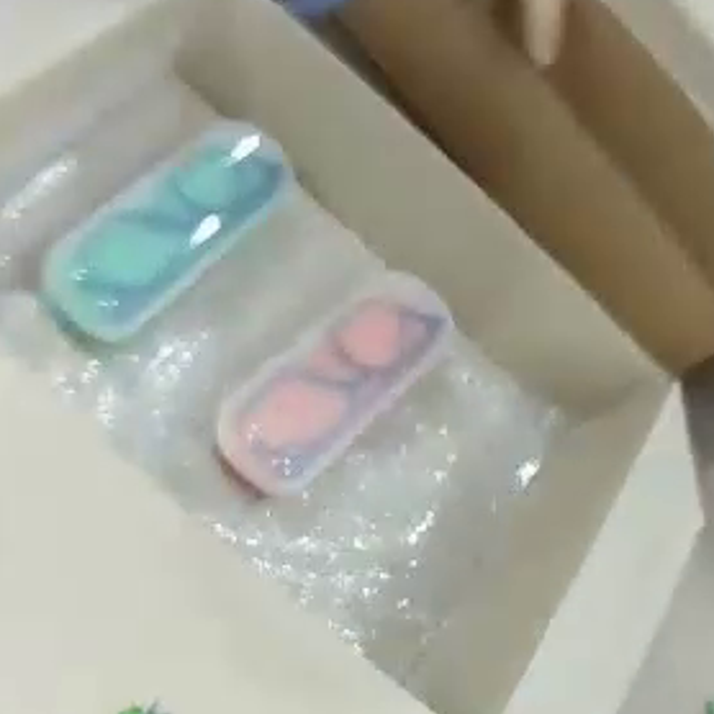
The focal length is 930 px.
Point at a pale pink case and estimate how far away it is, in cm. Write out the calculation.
Location: (337, 381)
Endpoints: (295, 341), (370, 423)
Span in pixels = √((370 − 295)² + (423 − 341)²) = 111 px
True span ≈ 6.4 cm
Distance = focal length × true span ÷ span in pixels = 930 × 6.4 ÷ 111 = 53.6 cm
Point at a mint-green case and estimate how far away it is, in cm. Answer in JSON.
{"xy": [168, 232], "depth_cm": 48.1}
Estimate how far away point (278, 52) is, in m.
0.49
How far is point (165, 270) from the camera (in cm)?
47.6
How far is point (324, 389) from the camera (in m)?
0.53
